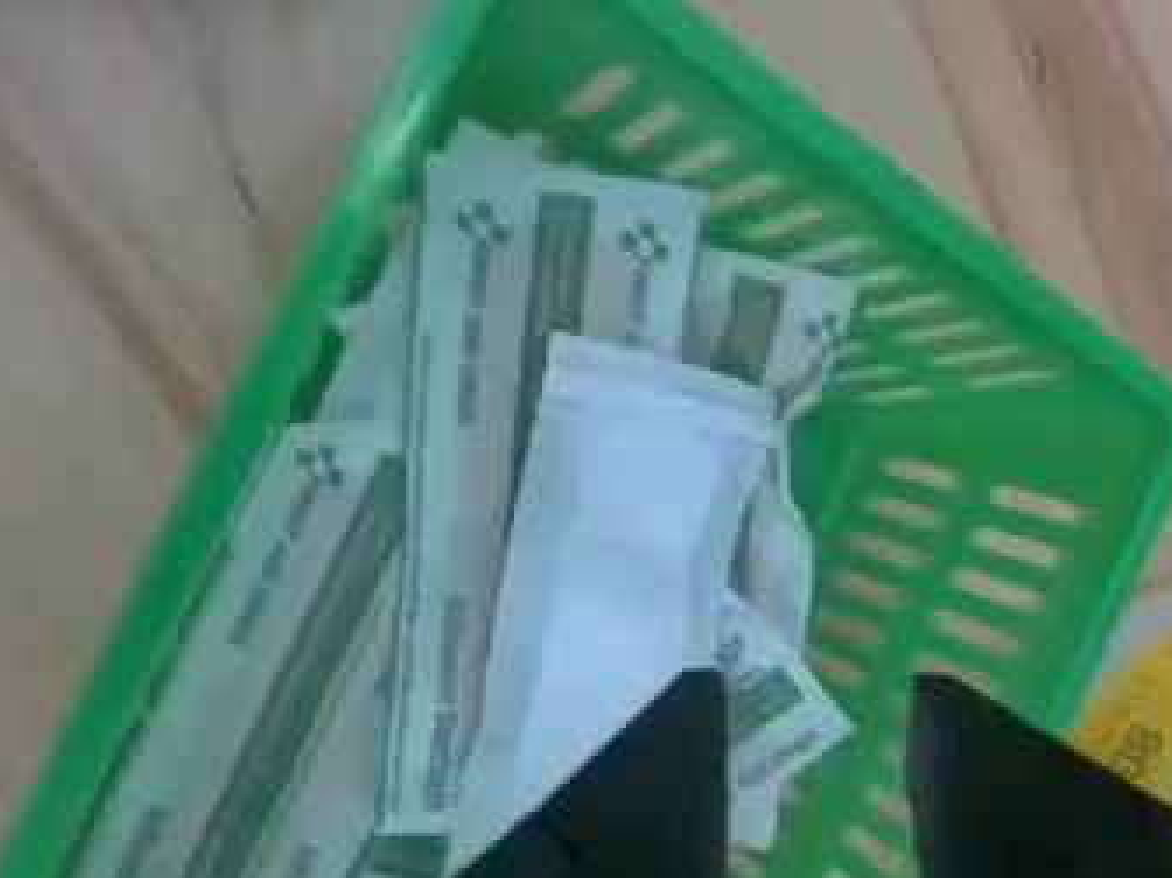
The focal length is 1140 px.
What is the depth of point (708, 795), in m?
0.080
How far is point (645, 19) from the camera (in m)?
0.113
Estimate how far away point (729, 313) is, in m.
0.156
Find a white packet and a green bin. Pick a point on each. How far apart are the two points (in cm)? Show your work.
White packet: pixel (627, 550), depth: about 14.7 cm
Green bin: pixel (1131, 414), depth: about 15.3 cm
Offset in the image plane: about 7.0 cm
Depth offset = 15.3 - 14.7 = 0.6 cm
Total distance = sqrt(offset in the image plane^2 + depth offset^2) = sqrt(7.0^2 + 0.6^2) = 7.0 cm
